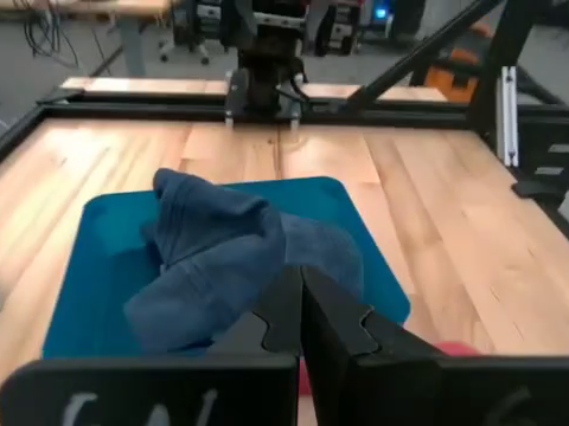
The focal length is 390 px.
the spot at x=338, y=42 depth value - 42.6 centimetres
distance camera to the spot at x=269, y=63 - 59.1 centimetres
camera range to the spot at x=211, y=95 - 67.3 centimetres
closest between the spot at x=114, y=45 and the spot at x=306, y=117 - the spot at x=306, y=117
